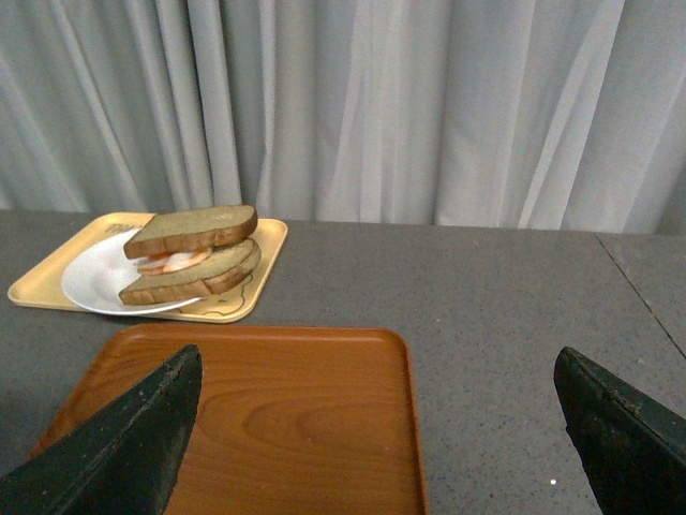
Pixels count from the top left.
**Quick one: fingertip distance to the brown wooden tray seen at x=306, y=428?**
Approx. 287 millimeters

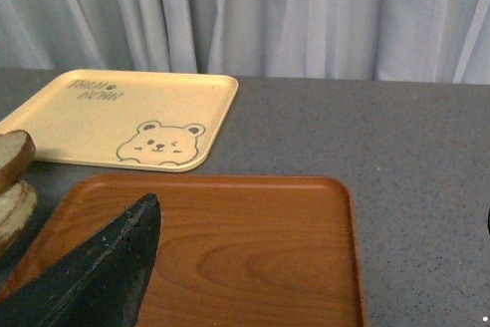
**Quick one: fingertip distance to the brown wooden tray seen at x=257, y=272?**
Approx. 286 millimeters

